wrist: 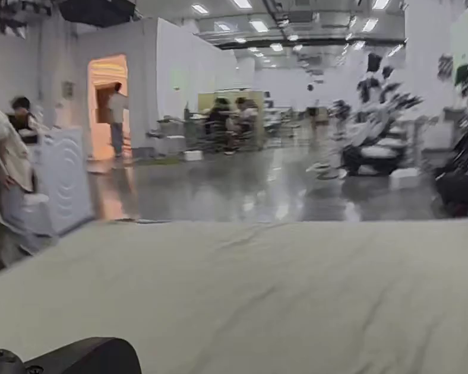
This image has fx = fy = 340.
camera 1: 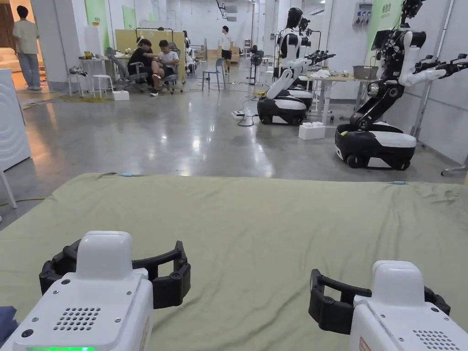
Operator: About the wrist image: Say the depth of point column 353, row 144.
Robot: That's 4.04 metres.
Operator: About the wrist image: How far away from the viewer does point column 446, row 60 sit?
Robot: About 4.97 metres.
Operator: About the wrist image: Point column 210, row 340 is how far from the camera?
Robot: Estimated at 0.56 metres.
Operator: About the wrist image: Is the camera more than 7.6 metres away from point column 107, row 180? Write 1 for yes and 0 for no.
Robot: 0
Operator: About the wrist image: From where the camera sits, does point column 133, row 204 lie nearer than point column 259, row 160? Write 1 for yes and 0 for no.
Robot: 1
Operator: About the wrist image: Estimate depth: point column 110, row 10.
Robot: 6.44 metres.
